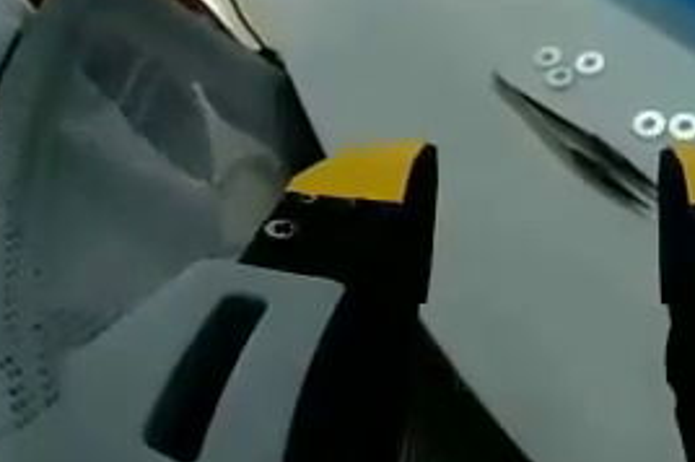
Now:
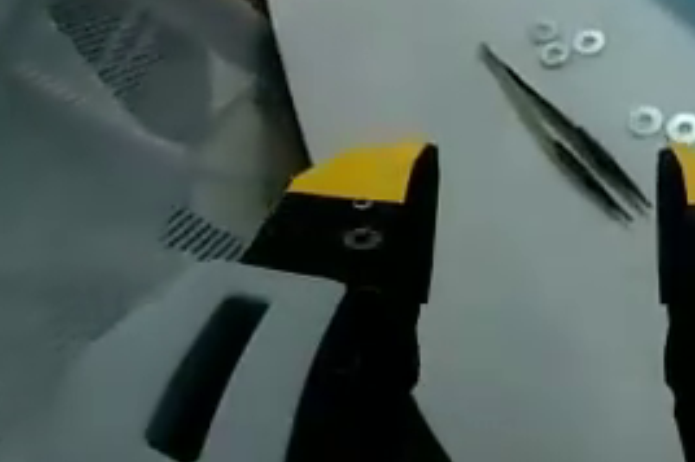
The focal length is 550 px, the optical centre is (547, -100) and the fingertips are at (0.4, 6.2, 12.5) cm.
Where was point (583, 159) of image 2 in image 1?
[602, 163]
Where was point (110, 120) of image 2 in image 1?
[146, 166]
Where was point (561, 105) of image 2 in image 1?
[573, 118]
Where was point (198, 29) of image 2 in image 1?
[220, 81]
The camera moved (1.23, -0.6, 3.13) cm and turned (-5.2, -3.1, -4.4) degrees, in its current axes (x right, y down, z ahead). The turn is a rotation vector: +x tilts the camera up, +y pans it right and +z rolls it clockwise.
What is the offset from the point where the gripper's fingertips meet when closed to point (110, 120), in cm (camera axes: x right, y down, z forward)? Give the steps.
In image 1: (146, 166)
Lens distortion: too large to triangulate
Depth ≈ 18.6 cm
Right of the camera ≈ -21.1 cm
Down from the camera ≈ 10.6 cm
Offset = (right, down, depth) - fingertips = (-21.1, 10.6, 18.6) - (0.4, 6.2, 12.5) = (-21.5, 4.4, 6.1) cm
Between the fingers? no
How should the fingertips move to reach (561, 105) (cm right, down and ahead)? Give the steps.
In image 1: (573, 118)
Lens distortion: too large to triangulate
Depth ≈ 23.9 cm
Right of the camera ≈ 0.6 cm
Down from the camera ≈ 9.3 cm
Offset = (right, down, depth) - fingertips = (0.6, 9.3, 23.9) - (0.4, 6.2, 12.5) = (0.2, 3.1, 11.4) cm
Between the fingers? no
